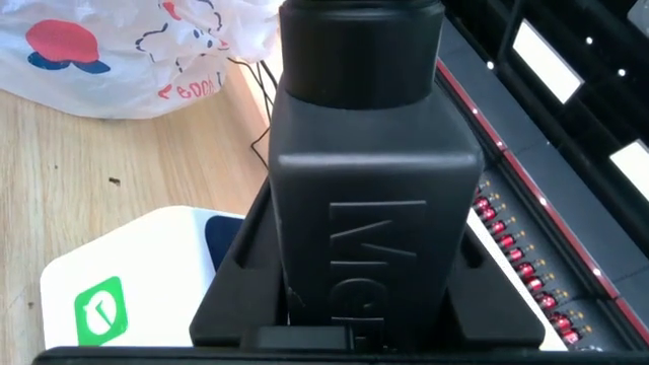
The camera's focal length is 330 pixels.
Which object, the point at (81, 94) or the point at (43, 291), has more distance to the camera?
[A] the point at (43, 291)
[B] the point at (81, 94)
B
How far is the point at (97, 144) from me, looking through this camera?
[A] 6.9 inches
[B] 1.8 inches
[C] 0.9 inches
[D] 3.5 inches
A
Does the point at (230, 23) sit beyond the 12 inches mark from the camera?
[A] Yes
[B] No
B
